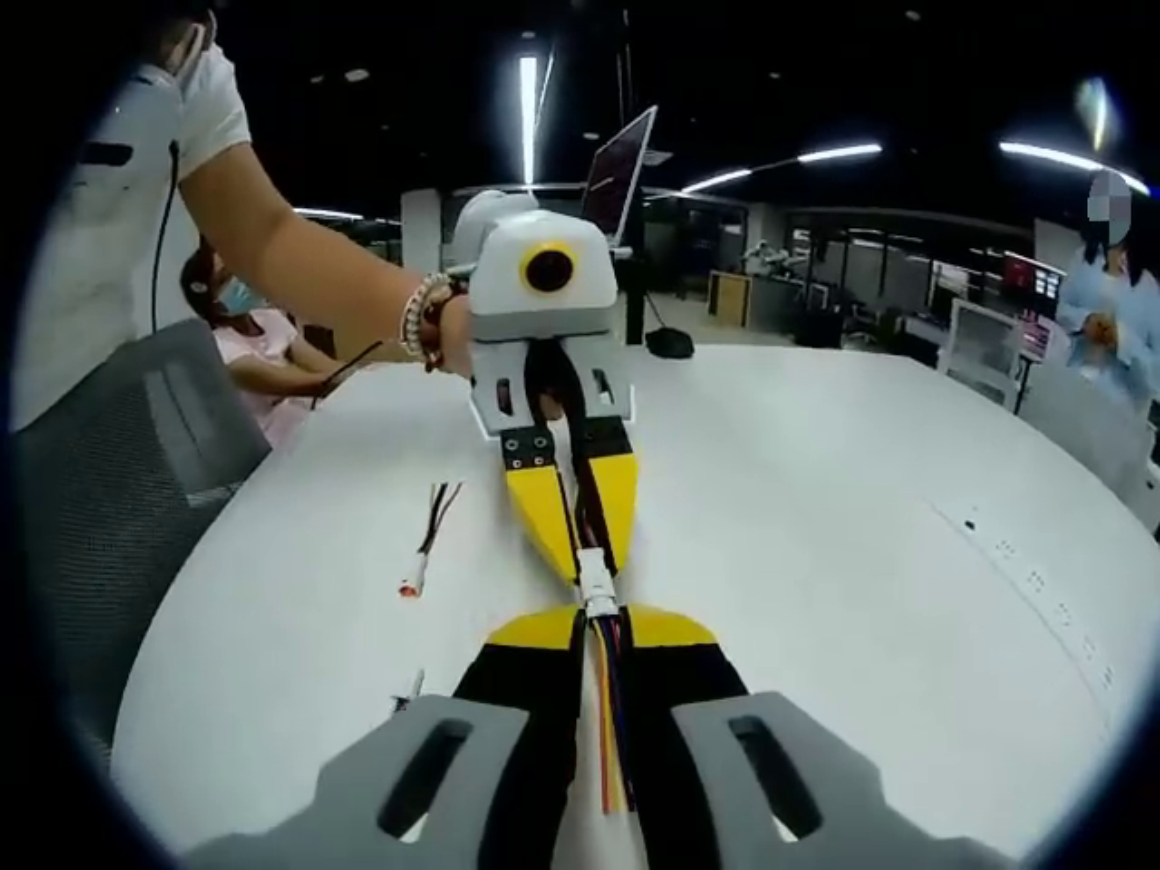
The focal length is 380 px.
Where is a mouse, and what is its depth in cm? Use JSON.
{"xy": [666, 343], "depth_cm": 54.2}
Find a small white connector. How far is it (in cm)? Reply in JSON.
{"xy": [599, 589], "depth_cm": 12.9}
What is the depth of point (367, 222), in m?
4.937
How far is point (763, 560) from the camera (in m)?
0.189
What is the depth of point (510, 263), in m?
0.168
